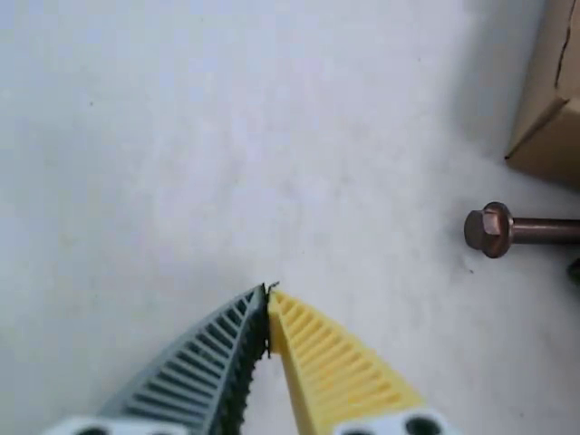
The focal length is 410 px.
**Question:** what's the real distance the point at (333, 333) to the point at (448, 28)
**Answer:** 16.6 centimeters

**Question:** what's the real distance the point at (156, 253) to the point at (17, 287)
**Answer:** 5.2 centimeters

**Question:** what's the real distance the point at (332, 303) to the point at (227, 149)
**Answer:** 7.8 centimeters

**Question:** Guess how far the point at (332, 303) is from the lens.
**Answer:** 15.2 centimeters

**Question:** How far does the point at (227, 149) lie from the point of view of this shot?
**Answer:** 17.5 centimeters

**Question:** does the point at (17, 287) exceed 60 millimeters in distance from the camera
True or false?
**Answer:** true

